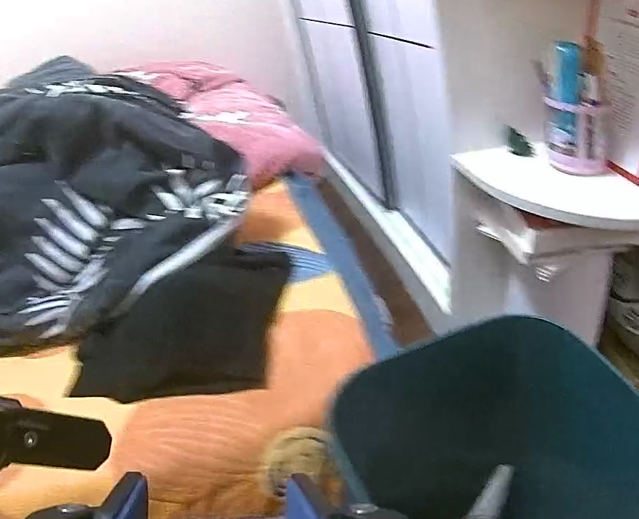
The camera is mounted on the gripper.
Query: Please tell me the depth of pixel x=416, y=121 as seen from the camera.
Result: approximately 1041 millimeters
Query: Please tell me the depth of pixel x=77, y=74 as seen from the camera.
Result: approximately 1060 millimeters
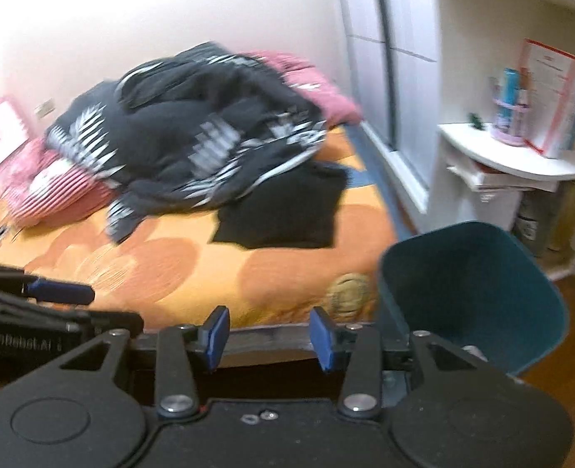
Query: Please tell me the depth of pixel x=201, y=304 as seen from the camera.
Result: approximately 457 millimeters
Query: Please tell me the depth of pixel x=470, y=86 as seen from the camera.
Result: approximately 614 millimeters
